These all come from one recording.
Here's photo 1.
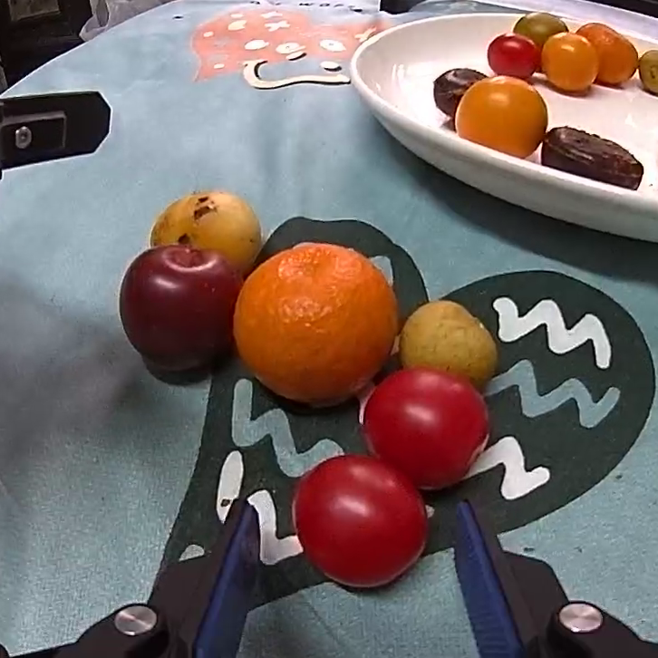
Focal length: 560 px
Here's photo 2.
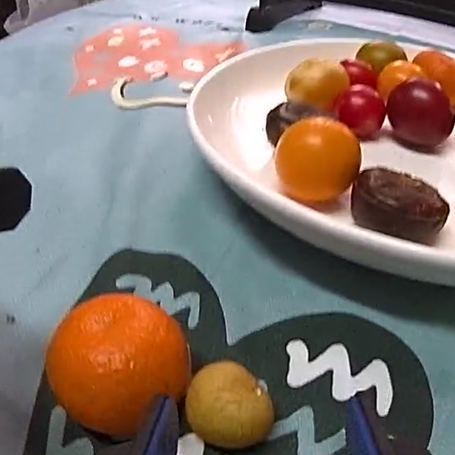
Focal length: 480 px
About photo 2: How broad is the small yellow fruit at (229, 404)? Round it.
1 inch

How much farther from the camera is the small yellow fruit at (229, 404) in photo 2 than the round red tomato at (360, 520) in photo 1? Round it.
1 inch

